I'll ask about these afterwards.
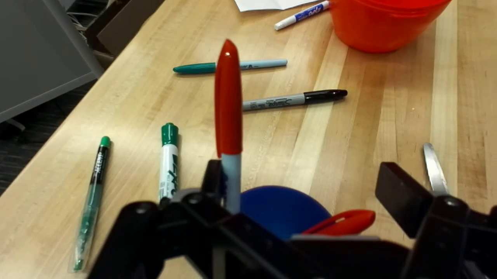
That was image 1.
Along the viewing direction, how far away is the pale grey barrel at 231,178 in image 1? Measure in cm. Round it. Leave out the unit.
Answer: 15
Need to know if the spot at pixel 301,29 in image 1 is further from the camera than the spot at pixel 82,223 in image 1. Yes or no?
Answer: Yes.
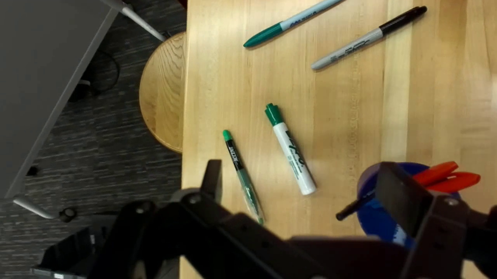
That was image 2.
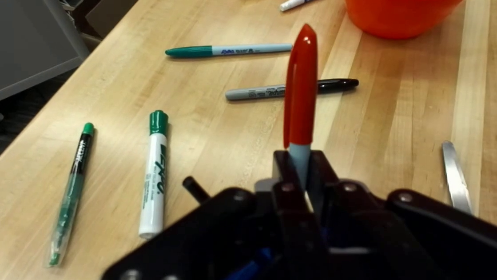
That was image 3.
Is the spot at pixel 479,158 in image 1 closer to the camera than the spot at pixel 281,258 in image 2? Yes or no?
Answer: No.
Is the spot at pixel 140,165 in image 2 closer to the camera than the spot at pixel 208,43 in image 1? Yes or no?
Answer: No.
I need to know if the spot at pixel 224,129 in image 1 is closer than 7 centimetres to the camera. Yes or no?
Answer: No.
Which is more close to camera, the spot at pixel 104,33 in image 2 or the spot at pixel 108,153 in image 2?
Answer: spot at pixel 104,33 in image 2
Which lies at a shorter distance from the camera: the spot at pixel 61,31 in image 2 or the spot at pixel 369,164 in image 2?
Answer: spot at pixel 369,164 in image 2
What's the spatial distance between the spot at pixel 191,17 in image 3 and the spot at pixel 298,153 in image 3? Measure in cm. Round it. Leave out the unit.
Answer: 31
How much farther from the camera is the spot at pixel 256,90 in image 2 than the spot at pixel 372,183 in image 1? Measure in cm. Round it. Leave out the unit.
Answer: 10
